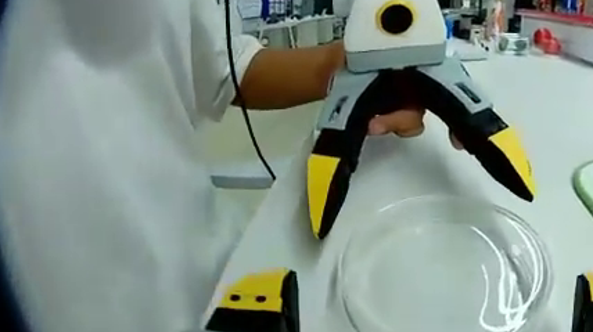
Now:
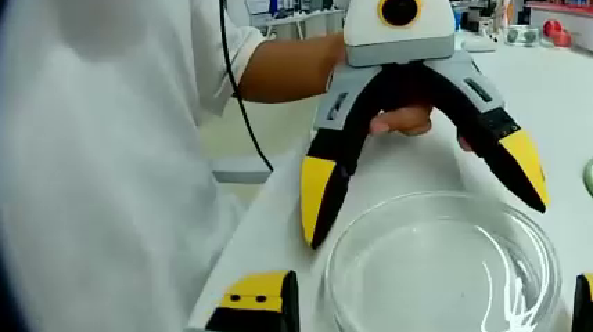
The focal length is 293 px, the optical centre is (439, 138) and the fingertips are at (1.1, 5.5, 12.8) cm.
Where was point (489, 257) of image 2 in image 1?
[486, 256]
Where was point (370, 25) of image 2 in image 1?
[368, 33]
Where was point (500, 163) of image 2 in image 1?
[490, 158]
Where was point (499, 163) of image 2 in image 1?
[489, 158]
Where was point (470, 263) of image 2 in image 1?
[468, 261]
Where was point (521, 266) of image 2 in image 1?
[516, 264]
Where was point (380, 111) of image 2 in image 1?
[376, 114]
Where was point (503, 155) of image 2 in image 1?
[493, 150]
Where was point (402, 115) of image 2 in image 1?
[397, 118]
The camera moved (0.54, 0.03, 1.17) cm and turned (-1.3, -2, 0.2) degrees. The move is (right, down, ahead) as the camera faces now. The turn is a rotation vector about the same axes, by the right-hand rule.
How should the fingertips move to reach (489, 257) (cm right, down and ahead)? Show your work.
Same point in image 1: (486, 256)
Lens distortion: small
With the camera's turn undone = (486, 256) rotated by (1.3, 2, -0.2) degrees = (496, 249)
Parallax in y = 249 − 257 = -8 px, too small to triangulate
Depth ≈ 14.7 cm
Right of the camera ≈ 2.7 cm
Down from the camera ≈ 6.5 cm
Offset = (right, down, depth) − fingertips = (2.7, 6.5, 14.7) − (1.1, 5.5, 12.8) = (1.6, 1.0, 1.9) cm
Between the fingers? no
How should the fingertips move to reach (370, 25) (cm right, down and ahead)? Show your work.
Same point in image 1: (368, 33)
Lens distortion: small
With the camera's turn undone = (368, 33) rotated by (1.3, 2, -0.2) degrees = (378, 27)
Parallax in x = 378 − 370 = 8 px, too small to triangulate
Depth ≈ 17.5 cm
Right of the camera ≈ -4.4 cm
Down from the camera ≈ -7.3 cm
Offset = (right, down, depth) − fingertips = (-4.4, -7.3, 17.5) − (1.1, 5.5, 12.8) = (-5.5, -12.8, 4.7) cm
Between the fingers? no
